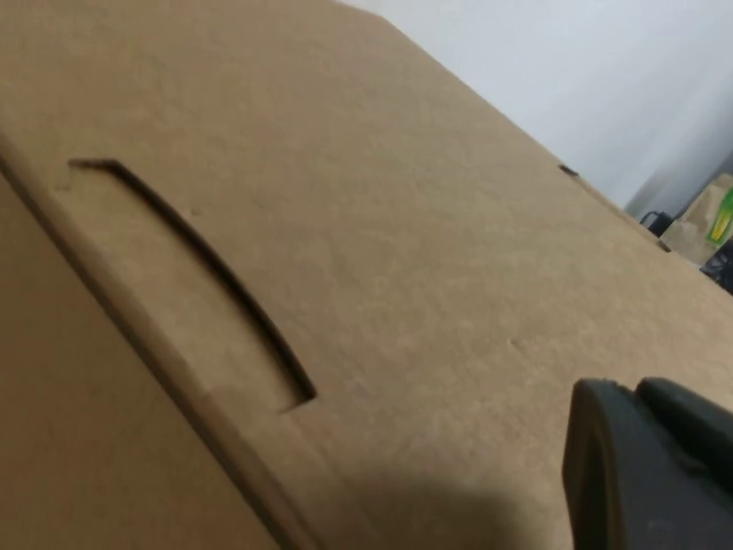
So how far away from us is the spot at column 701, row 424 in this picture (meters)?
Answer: Approximately 0.097 meters.
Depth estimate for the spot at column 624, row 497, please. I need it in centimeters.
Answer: Maybe 7.9 centimeters.
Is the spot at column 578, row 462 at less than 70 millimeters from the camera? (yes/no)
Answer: No
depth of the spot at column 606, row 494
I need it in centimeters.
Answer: It's roughly 8.4 centimeters from the lens.
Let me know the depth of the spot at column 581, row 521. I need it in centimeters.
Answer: I'd say 10.8 centimeters.
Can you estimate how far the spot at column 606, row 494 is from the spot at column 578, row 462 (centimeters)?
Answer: About 2.7 centimeters apart.
